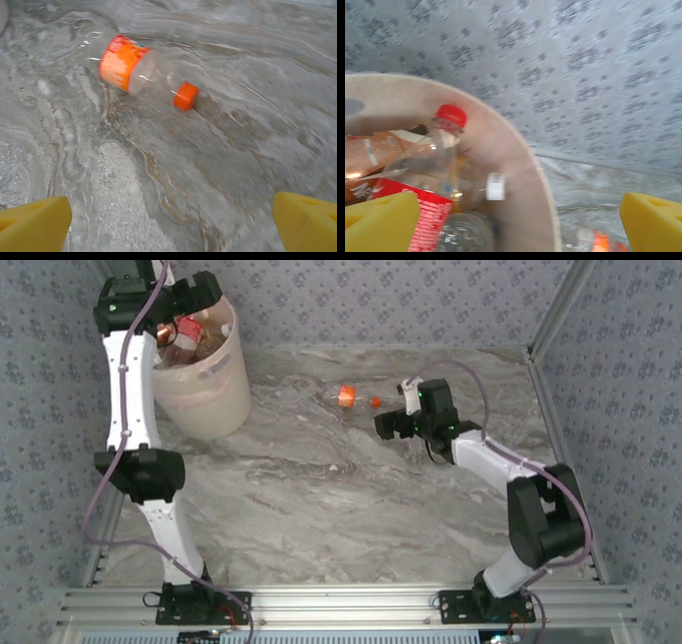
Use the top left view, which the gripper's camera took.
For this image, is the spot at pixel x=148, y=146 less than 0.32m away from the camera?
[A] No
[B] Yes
B
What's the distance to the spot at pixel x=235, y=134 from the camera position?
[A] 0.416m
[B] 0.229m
B
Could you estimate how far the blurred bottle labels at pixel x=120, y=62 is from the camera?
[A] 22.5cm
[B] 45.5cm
A
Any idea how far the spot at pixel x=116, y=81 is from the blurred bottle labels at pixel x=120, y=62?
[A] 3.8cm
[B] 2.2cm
B
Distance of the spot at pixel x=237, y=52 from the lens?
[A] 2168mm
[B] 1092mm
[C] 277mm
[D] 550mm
C
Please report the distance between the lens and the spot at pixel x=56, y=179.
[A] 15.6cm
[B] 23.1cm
B
